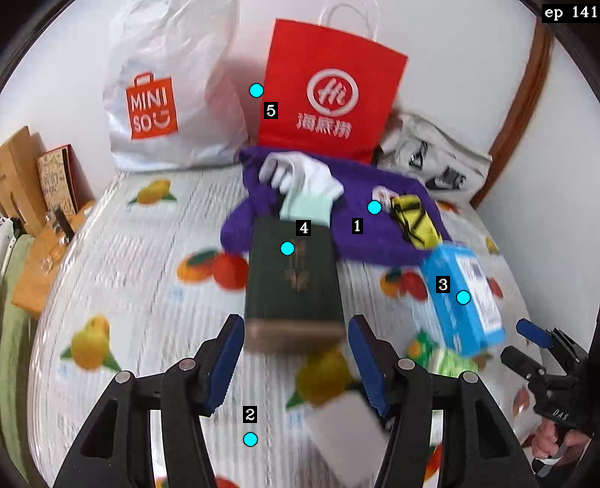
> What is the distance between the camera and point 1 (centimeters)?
37.4
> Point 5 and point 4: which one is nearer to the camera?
point 4
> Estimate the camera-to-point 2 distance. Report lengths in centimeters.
15.0
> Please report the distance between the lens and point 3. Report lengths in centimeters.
22.3
